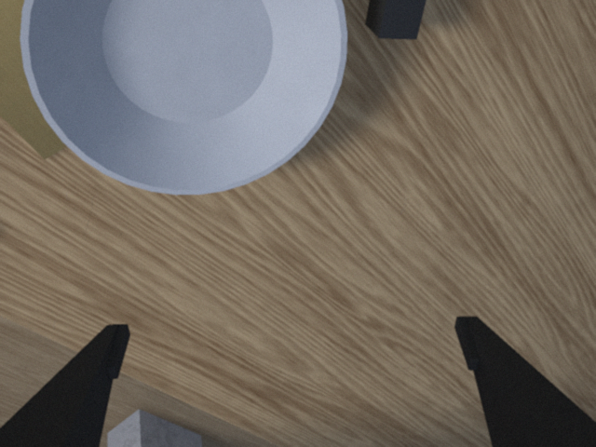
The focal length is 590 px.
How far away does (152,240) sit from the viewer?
0.341 metres

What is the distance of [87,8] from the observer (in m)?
0.247

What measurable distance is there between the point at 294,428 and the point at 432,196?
24.4cm

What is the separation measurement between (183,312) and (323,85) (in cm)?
18.2

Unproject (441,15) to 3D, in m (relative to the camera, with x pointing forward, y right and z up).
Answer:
(0.300, 0.074, 0.106)

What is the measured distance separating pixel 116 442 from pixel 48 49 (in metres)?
1.697

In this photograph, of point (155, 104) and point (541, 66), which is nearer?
point (155, 104)

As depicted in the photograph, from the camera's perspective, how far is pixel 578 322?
1.661ft

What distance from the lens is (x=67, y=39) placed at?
24.9cm

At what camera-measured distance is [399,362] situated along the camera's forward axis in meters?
0.477

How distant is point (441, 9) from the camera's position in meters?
0.298

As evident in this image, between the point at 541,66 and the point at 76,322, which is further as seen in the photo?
the point at 76,322

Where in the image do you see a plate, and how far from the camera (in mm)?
(184, 84), 282 mm

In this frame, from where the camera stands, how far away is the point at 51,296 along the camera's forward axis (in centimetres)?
34.8

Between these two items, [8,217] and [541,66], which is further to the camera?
[541,66]

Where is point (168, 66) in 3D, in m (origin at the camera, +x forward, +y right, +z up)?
(0.275, -0.061, 0.074)

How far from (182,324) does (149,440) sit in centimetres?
145.8

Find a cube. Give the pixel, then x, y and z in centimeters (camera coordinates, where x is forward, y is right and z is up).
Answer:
[395, 18], at (27.3, 4.5, 9.6)

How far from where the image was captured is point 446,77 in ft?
1.060
